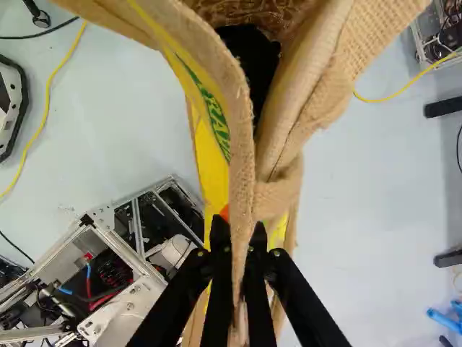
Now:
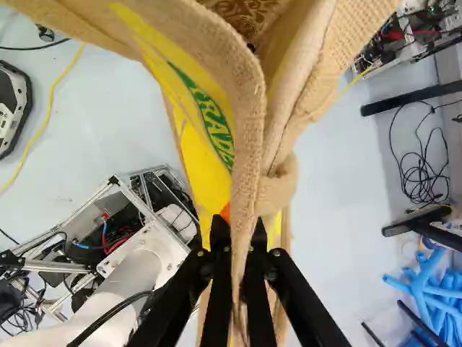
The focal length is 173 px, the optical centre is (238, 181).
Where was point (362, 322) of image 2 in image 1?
out of view
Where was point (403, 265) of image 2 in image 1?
[454, 299]
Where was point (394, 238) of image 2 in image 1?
[448, 268]
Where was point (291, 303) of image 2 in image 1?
on the gripper
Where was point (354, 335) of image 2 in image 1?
out of view
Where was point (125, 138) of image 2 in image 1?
[130, 141]
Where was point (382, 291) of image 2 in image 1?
[423, 327]
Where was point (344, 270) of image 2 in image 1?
[383, 302]
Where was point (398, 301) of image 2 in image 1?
[441, 336]
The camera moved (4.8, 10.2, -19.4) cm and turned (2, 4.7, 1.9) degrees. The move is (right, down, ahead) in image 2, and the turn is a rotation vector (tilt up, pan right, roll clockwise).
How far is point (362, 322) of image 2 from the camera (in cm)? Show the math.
Match in image 1: out of view, so can't triangulate
Depth by eye ≈ 139.8 cm
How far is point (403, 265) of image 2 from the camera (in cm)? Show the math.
Match in image 1: (454, 299)
Lens distortion: too large to triangulate
Depth by eye ≈ 133.7 cm
